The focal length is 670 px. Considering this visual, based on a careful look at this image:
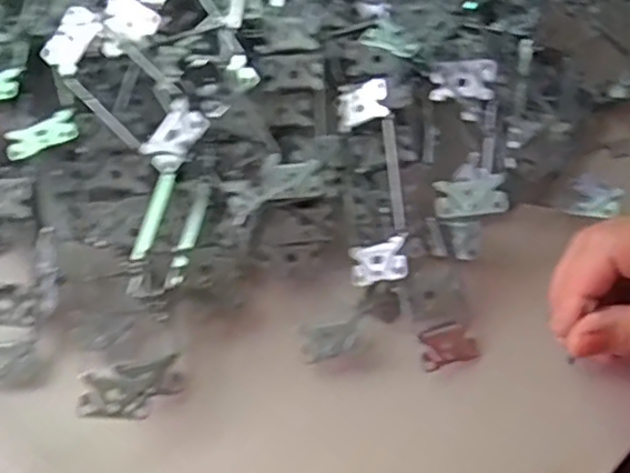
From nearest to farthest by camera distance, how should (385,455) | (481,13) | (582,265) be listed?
(582,265) < (385,455) < (481,13)

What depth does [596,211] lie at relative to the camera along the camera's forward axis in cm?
35.6

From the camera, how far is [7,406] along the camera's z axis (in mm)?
347

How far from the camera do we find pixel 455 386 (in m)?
0.354

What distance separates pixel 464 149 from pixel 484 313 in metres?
0.091

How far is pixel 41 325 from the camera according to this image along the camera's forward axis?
35.9 cm

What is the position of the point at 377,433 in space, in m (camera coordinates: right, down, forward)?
(0.032, 0.102, 0.347)

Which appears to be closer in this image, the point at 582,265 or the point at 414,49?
the point at 582,265

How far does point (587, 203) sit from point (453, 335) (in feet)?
0.338

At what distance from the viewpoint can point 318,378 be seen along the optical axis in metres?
0.355

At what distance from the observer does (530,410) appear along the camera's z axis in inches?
13.74

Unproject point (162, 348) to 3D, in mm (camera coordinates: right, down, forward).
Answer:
(-81, 59, 355)

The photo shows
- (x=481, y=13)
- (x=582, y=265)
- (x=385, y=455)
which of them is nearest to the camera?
(x=582, y=265)

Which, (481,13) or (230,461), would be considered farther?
(481,13)

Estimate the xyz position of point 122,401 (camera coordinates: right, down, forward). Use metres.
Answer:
(-0.095, 0.081, 0.330)

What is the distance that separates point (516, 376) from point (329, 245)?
12.1cm

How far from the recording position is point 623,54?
41.6 cm

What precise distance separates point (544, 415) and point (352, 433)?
0.100 meters

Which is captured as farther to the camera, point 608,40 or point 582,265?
point 608,40

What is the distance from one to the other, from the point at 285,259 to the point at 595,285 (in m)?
0.157

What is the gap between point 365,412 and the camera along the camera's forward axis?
35.1cm

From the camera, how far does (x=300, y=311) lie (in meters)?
0.361

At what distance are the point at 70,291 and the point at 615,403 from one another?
0.292 meters
